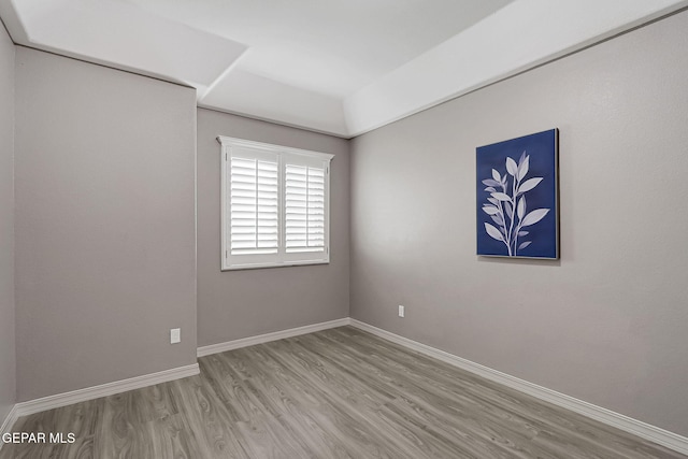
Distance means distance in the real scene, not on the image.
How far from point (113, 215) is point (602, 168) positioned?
3.53 meters

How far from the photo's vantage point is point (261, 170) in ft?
12.3

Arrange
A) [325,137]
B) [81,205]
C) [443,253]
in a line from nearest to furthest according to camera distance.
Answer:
[81,205]
[443,253]
[325,137]

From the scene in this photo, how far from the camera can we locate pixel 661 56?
196 cm

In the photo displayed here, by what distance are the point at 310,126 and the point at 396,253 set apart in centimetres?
181

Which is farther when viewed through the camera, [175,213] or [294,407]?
[175,213]

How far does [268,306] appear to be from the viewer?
3.86 metres

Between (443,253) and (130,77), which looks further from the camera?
(443,253)

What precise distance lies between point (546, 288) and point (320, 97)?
3.08 m

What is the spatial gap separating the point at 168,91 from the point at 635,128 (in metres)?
3.42

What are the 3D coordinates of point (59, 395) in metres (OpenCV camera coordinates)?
(-2.05, 1.19, 2.42)

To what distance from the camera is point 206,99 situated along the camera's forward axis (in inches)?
130

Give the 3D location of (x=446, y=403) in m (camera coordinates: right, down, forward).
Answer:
(0.75, 1.28, 2.47)

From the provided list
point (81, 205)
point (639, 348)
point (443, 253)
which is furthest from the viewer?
point (443, 253)

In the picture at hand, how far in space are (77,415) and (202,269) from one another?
148cm

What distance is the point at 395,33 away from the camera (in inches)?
109

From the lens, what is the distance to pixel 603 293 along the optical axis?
7.26 feet

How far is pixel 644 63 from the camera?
2020 mm

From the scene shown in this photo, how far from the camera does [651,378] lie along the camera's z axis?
6.61ft

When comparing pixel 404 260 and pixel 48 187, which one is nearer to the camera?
pixel 48 187

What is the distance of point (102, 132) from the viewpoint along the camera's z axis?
258cm

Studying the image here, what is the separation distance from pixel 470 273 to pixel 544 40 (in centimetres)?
186

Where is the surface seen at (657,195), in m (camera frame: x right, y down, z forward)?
(1.86, -0.20, 1.99)
